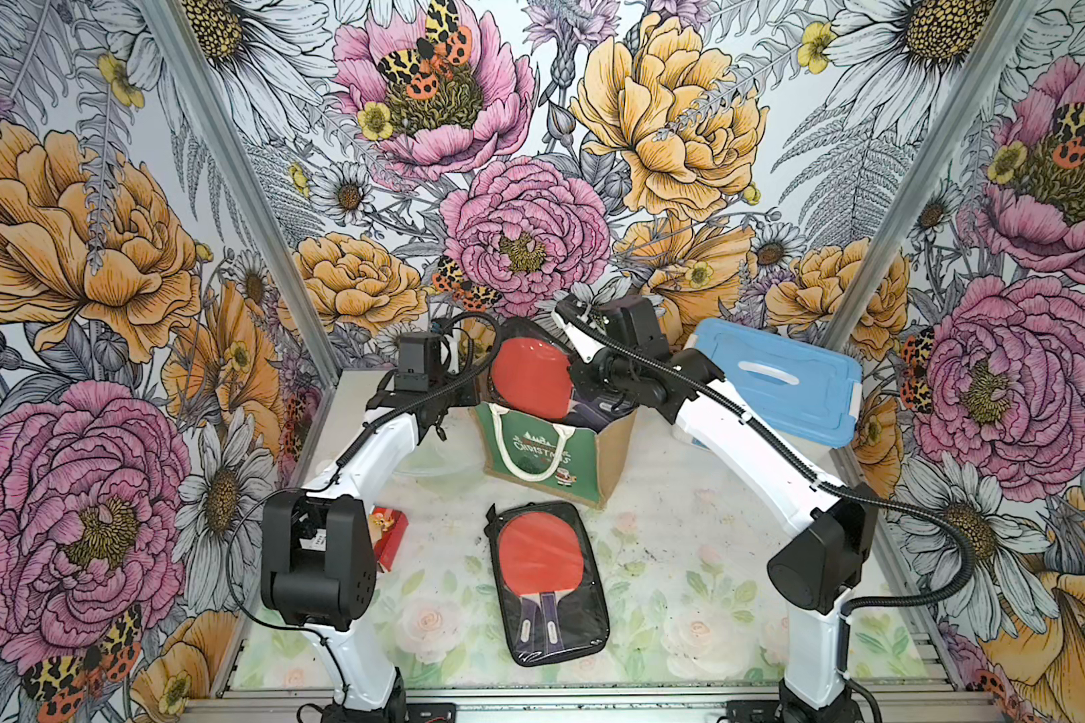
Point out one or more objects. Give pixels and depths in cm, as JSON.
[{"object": "green burlap Christmas canvas bag", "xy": [566, 460], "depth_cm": 94.0}, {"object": "red snack packet", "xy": [387, 527], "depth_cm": 92.8}, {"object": "blue lid plastic storage box", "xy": [815, 395], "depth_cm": 95.0}]
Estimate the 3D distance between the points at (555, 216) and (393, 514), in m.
0.646
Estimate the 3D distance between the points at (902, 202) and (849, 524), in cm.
72.8
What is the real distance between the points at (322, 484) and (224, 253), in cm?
59.9
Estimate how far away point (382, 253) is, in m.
1.044
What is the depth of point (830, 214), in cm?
98.1
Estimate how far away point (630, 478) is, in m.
1.046
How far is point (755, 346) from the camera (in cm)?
104.5
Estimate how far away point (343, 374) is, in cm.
124.6
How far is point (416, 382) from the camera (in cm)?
71.9
